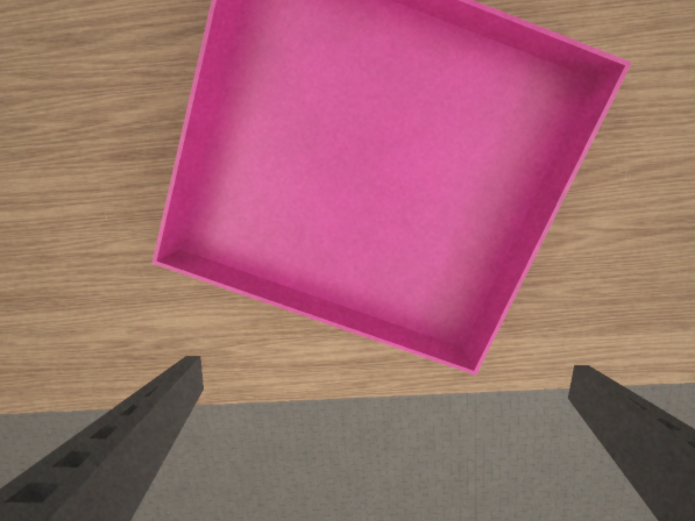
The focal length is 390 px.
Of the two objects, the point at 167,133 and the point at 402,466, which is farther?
the point at 402,466

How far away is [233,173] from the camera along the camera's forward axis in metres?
0.354

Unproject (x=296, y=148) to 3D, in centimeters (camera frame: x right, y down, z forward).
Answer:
(-4.5, -9.9, 34.6)

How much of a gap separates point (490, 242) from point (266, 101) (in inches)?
9.25

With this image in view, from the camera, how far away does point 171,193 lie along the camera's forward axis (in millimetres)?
317

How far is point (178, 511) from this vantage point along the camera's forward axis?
1254 mm

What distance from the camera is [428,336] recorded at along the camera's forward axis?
0.383 m

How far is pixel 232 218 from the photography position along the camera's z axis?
1.196 feet

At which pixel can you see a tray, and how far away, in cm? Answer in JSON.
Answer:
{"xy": [378, 157], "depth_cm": 34.4}

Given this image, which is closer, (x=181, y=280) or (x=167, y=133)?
(x=167, y=133)

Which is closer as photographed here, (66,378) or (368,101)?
(368,101)

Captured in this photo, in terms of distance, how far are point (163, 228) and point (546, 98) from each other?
13.21 inches

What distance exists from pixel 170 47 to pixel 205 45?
0.068 metres

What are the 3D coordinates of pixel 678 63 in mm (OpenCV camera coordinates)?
(268, -160, 317)

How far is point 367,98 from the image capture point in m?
0.333

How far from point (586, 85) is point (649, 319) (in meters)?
0.226

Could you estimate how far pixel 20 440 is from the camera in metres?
1.214

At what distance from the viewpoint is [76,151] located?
1.178ft
